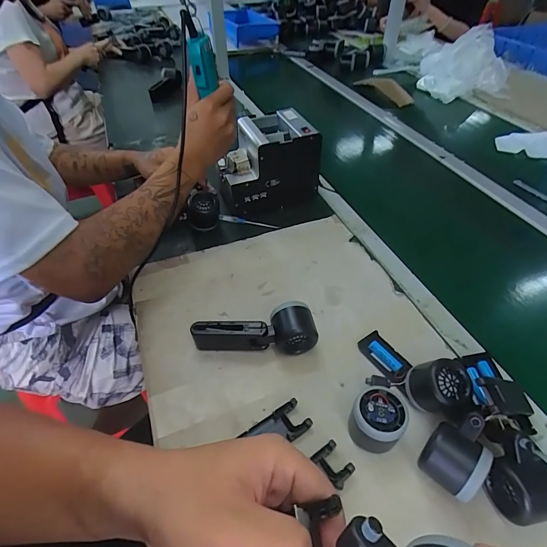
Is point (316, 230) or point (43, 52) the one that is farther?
point (43, 52)

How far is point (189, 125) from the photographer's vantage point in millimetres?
564

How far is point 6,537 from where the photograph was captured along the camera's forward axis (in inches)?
9.97

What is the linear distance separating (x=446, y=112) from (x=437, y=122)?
3.9 centimetres

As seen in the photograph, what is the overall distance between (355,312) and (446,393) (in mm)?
174

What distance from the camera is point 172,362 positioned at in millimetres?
487

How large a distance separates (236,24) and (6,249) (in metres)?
1.472

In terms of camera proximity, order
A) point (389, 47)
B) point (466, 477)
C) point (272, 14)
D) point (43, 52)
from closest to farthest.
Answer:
point (466, 477) < point (43, 52) < point (389, 47) < point (272, 14)

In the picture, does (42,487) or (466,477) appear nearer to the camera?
(42,487)

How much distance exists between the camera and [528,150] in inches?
35.61

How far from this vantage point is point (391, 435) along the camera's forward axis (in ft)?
1.223

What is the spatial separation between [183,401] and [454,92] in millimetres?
1239

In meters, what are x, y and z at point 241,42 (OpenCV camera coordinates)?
(-0.145, -1.032, 1.585)

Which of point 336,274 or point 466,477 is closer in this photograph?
point 466,477

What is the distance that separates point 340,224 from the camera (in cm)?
69.4

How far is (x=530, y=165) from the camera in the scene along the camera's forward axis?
90.3 cm

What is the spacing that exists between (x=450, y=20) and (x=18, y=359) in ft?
6.520

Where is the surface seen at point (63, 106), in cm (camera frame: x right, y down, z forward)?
(-79.7, -63.5, 134.7)

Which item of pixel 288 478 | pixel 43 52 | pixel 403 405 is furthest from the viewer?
pixel 43 52

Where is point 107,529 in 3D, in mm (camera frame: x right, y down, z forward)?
(-104, 161, 223)

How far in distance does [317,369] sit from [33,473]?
32.3 cm

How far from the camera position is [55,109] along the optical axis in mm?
1333

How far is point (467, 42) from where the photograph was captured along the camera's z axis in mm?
1148
